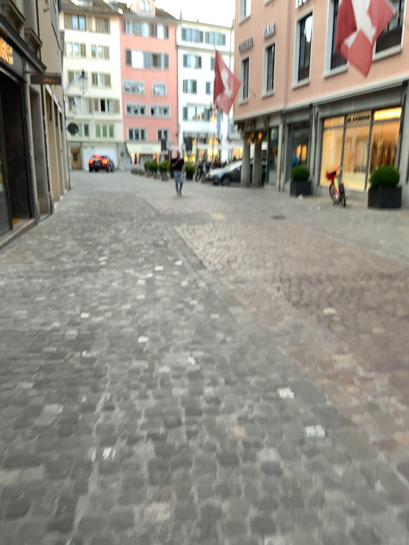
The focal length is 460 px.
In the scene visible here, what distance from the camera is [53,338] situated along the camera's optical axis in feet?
11.0

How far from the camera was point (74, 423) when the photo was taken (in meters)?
2.27

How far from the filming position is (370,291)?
15.0 ft

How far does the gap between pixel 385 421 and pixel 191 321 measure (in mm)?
1813

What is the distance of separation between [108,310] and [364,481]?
8.57 feet

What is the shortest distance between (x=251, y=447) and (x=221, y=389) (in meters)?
0.57

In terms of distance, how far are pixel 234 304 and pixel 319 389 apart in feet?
5.49

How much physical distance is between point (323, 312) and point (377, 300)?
2.12ft

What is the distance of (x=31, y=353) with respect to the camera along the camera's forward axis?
3.09 m

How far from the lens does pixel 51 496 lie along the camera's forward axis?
177 cm

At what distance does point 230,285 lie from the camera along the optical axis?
489cm

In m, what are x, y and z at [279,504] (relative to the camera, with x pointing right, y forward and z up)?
(0.29, 1.76, -0.92)

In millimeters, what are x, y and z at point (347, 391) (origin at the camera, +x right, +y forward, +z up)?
(834, 2648, -728)

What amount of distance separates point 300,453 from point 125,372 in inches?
47.8

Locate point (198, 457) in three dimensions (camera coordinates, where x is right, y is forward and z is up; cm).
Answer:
(-2, 203, -85)

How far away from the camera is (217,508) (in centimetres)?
173

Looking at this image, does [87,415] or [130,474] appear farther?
[87,415]

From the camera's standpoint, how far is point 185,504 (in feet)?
5.73

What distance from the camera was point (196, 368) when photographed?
2934mm
